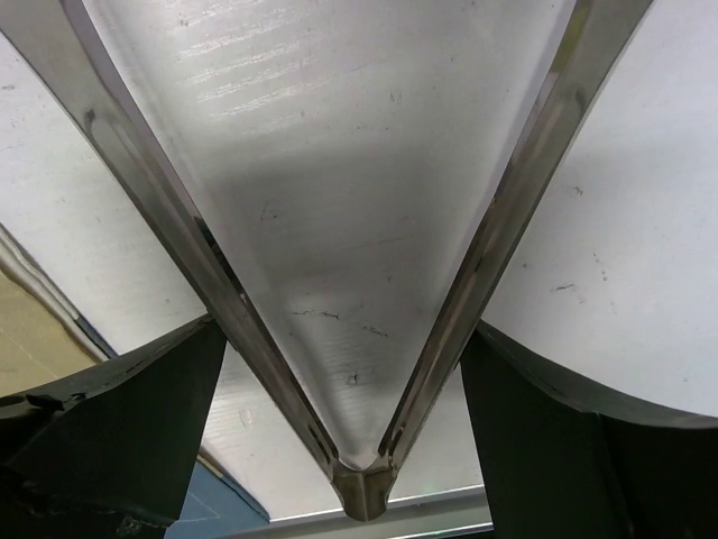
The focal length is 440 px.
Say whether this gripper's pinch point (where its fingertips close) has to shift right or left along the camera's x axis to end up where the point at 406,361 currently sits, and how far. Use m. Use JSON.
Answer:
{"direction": "right", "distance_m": 0.024}

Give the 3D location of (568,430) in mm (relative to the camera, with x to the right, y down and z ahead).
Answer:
(35, 26, 72)

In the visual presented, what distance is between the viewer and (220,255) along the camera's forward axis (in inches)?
5.15

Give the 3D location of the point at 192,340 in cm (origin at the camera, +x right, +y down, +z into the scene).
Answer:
(-4.7, 1.8, 12.3)

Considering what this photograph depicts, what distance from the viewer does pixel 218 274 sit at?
131mm

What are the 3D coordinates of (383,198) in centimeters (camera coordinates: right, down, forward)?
(0.7, -2.2, 12.4)

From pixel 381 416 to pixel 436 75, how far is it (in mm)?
136

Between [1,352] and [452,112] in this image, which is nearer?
[452,112]

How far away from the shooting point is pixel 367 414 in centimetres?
18.7

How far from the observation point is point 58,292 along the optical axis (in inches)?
5.35

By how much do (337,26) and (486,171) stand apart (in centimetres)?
5.3

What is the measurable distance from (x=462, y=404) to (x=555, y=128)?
120 mm

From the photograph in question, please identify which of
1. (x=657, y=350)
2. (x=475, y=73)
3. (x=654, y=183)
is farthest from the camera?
(x=657, y=350)

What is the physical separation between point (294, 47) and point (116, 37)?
0.128ft

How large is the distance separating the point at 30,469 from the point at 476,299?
11.4 centimetres

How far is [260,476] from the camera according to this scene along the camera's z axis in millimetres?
214

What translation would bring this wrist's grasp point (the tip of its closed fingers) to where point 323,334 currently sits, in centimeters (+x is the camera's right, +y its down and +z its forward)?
(-0.6, 0.4, 0.6)

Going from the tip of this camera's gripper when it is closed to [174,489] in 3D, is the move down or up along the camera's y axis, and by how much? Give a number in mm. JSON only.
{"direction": "down", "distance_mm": 38}

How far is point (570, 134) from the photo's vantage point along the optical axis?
0.113 meters

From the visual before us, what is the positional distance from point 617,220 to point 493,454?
0.080m

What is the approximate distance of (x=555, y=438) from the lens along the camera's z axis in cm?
7.7

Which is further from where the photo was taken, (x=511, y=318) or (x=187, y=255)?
(x=511, y=318)

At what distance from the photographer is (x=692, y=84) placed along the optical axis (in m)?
0.109

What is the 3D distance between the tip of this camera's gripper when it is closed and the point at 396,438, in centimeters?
6.7

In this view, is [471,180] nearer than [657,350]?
Yes

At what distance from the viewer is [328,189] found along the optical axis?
12.1 cm

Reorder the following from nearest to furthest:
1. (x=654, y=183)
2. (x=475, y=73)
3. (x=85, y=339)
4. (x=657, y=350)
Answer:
(x=475, y=73) < (x=654, y=183) < (x=85, y=339) < (x=657, y=350)
